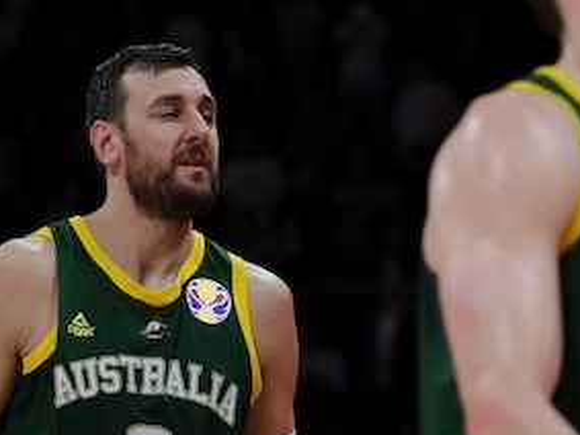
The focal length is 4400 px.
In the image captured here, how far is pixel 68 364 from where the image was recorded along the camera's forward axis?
10677mm

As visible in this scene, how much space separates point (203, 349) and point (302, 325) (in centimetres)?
2061

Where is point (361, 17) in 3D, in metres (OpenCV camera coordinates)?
(0.59, -1.65, 36.51)

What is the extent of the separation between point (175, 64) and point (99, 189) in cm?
2345

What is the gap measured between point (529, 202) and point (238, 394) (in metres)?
4.08

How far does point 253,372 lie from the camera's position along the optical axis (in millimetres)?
10994

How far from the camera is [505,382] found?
21.8 feet

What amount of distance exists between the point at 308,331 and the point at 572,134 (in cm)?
2423

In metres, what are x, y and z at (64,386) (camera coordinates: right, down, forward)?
(-0.55, 0.41, 10.65)

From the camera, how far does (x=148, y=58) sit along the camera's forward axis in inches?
443

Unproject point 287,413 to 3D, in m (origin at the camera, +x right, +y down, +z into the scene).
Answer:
(-0.01, 0.50, 11.23)

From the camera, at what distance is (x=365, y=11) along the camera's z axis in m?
36.5

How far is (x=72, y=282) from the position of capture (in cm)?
1087

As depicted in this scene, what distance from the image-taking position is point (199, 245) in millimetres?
11267

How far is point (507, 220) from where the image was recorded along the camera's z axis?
685 cm

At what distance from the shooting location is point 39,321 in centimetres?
1077
